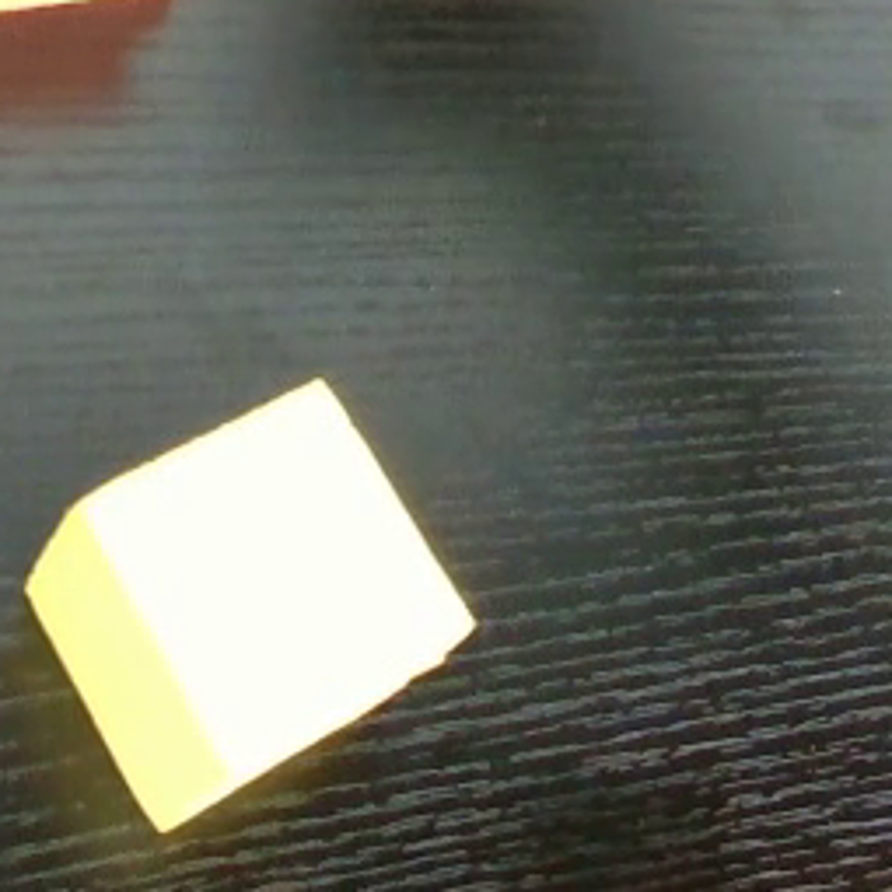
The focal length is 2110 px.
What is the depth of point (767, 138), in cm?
35.8
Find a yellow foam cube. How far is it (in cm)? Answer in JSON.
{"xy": [243, 596], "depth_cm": 24.7}
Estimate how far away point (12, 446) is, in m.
0.286
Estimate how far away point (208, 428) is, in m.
0.297
